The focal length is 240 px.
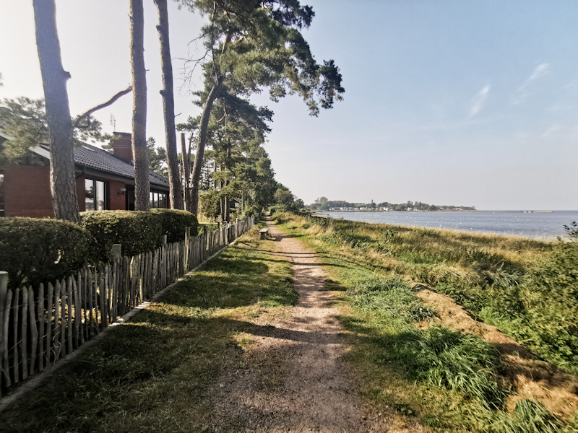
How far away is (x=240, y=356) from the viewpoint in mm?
3812

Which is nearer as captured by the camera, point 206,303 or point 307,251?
point 206,303

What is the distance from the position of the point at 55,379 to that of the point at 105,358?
1.70ft

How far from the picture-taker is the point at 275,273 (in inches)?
337

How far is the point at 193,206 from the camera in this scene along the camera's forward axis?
1471 centimetres

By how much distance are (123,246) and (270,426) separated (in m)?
5.18

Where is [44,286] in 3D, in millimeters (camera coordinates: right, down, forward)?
(-3439, 991, 3439)

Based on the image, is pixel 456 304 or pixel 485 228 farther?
pixel 485 228

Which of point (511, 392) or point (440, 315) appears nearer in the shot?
point (511, 392)

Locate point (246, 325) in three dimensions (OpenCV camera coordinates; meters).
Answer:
(-0.84, 2.15, 4.84)

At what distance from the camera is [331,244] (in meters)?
14.7

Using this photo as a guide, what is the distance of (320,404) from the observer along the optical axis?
9.60 ft

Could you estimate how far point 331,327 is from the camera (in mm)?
4938

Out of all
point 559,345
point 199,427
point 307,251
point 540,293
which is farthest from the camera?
point 307,251

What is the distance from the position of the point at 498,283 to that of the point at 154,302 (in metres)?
8.67

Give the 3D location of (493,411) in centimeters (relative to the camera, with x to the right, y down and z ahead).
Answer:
(229, 219, 274)

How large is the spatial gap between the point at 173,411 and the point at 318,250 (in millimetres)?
11365

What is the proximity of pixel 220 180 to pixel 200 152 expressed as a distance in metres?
10.1

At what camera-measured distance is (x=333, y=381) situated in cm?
333

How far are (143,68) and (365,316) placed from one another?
398 inches

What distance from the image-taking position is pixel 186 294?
6082mm

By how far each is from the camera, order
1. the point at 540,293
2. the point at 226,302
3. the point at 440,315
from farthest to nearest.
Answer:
the point at 226,302
the point at 440,315
the point at 540,293

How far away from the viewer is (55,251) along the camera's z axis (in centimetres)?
353
